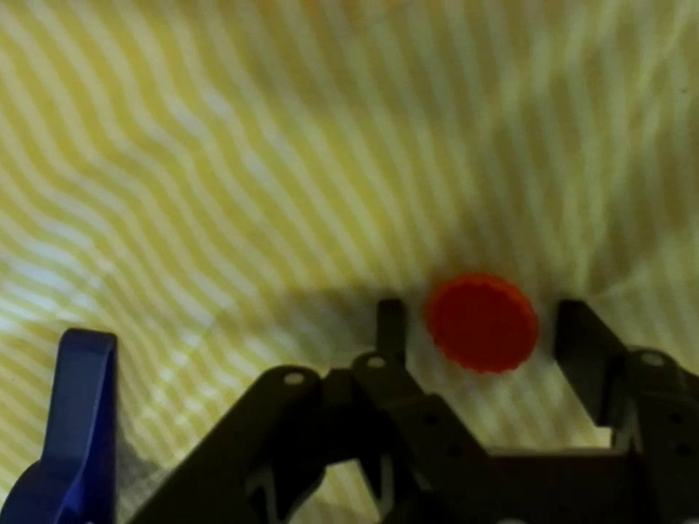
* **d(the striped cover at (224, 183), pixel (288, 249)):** 24 mm
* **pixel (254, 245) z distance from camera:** 147 mm
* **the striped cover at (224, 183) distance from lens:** 139 mm
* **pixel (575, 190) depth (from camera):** 132 mm
